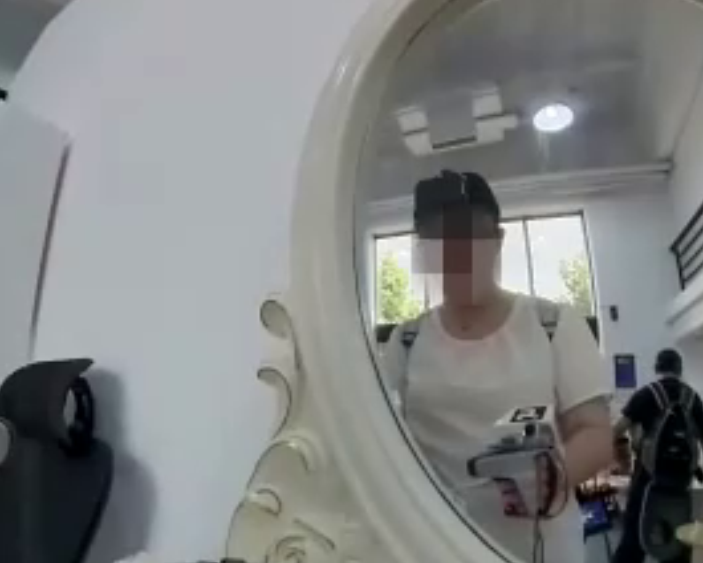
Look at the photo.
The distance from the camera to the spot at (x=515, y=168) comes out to 38.2 cm.
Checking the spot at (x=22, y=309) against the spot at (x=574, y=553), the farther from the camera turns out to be the spot at (x=22, y=309).
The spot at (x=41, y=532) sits 41.7 cm from the camera.
